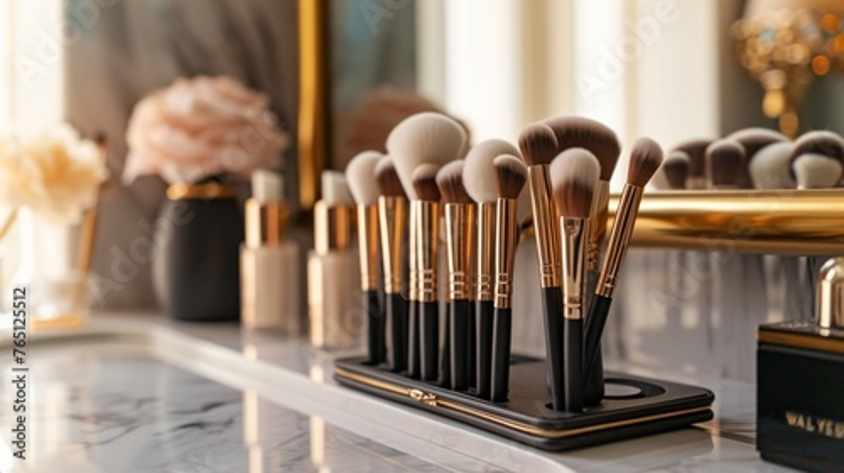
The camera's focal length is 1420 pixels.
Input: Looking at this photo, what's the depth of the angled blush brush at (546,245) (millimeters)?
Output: 794
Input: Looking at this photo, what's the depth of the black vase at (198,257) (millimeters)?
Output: 1331
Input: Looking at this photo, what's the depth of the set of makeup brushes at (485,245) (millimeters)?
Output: 828
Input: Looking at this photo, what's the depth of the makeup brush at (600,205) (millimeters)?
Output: 818
